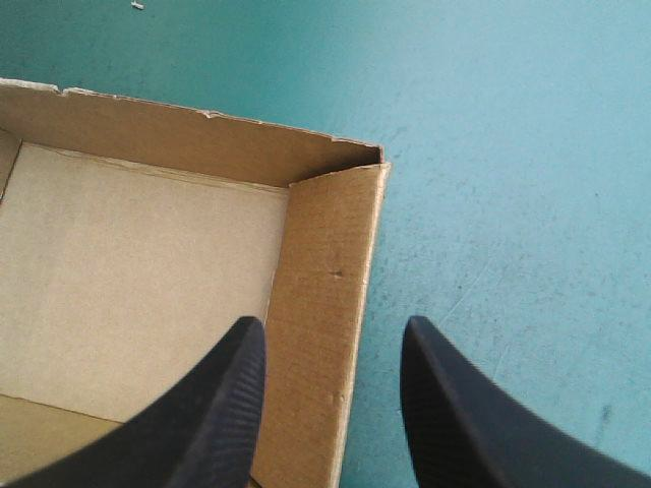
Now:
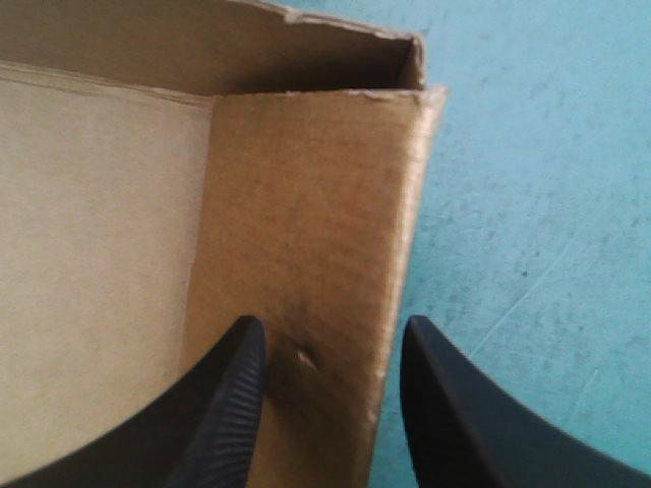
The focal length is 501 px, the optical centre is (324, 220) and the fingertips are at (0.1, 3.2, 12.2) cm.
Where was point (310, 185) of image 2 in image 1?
[331, 219]
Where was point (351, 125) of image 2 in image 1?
[352, 182]
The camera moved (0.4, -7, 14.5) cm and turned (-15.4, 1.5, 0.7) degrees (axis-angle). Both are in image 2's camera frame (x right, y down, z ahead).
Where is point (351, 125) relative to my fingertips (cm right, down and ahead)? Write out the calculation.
In image 1: (352, 182)
Lens distortion: small
Corrected for the turn = (352, 182) rotated by (15.4, -1.5, -0.7) degrees = (339, 40)
Disparity in y = 40 - 125 = -85 px
Pixels from centre = 40 - 220 = -180 px
Depth = (focal length * move down - pixels from centre * move ahead) / disparity = (501 * (-7) - (-180) * 14.5) / (-85) = (-3507 - (-2610)) / (-85) = -897 / (-85) = 10.6 cm
Right of the camera = (x - centre x) * depth / focal length = (351 - 324) * 10.6 / 501 = 0.6 cm
Down from the camera = (y - centre y) * depth / focal length = (125 - 220) * 10.6 / 501 = -2.0 cm
From the fingertips = (right, down, depth) - fingertips = (0.6, -2.0, 10.6) - (0.1, 3.2, 12.2) = (0.5, -5.2, -1.6) cm
If I closed now, would that point be between the fingertips? no
